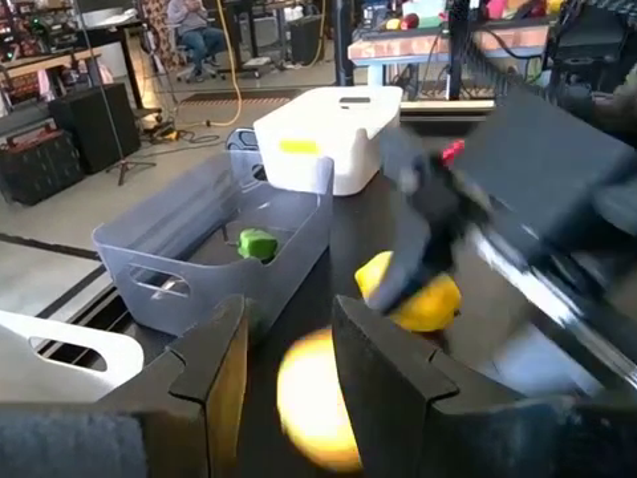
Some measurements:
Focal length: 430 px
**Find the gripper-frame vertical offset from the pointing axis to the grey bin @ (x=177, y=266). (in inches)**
2.1 inches down

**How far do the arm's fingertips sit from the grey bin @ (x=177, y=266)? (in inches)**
7.0 inches

